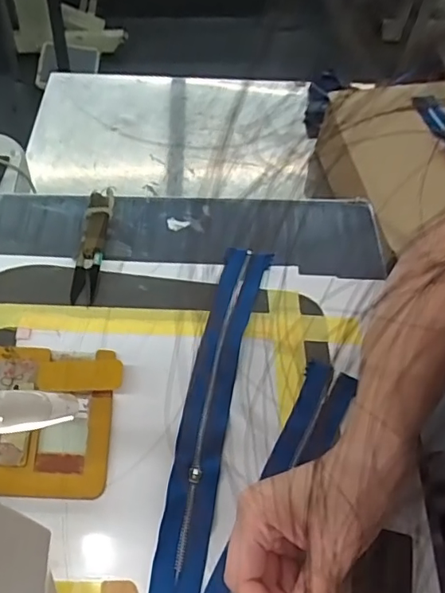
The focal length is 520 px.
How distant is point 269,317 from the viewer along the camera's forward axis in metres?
0.419

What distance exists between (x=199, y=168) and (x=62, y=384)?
25.95 inches

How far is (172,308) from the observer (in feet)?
1.364

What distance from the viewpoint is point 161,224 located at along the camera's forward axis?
474 mm

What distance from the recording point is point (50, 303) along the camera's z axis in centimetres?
40.6

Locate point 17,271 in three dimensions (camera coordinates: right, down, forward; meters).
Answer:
(-0.172, -0.022, 0.425)

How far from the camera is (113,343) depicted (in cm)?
38.6

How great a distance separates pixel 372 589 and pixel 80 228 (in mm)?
350

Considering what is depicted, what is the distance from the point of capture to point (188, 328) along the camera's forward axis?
40.6 centimetres

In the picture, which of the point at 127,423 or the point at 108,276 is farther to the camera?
the point at 108,276

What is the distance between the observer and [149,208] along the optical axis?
0.484m

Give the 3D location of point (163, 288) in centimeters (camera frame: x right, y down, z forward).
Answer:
(-4.9, -0.6, 42.6)

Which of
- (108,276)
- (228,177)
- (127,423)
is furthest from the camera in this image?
(228,177)

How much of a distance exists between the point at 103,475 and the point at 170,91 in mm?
890

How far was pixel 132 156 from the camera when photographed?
943 mm

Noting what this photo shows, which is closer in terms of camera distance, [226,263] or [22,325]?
[22,325]

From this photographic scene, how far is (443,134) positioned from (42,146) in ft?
2.115

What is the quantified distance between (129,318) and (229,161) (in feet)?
1.985

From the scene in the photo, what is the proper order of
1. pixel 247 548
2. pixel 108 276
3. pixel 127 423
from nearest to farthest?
pixel 247 548 < pixel 127 423 < pixel 108 276

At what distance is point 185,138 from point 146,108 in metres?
0.101

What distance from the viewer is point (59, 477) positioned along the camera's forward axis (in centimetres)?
31.4

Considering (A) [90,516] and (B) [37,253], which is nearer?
(A) [90,516]

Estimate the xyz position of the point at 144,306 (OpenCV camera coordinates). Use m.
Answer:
(-0.063, 0.008, 0.414)
